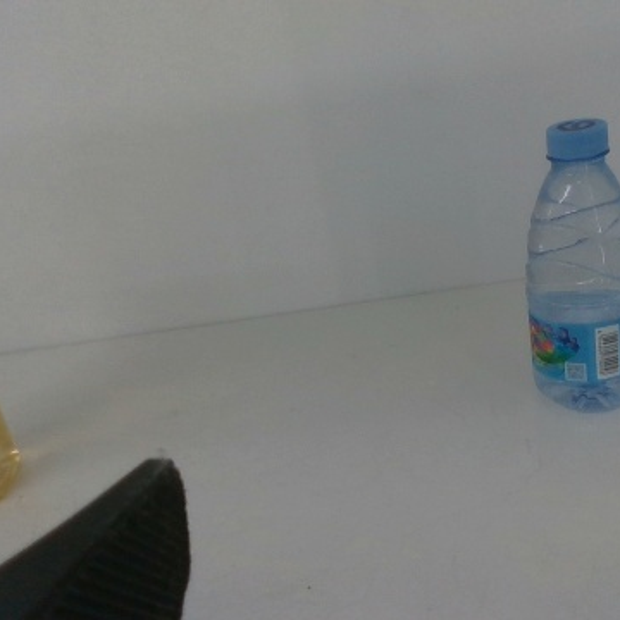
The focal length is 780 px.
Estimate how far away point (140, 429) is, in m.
0.51
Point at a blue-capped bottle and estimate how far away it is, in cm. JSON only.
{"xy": [582, 238], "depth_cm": 40.7}
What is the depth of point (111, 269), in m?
0.64
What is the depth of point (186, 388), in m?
0.55
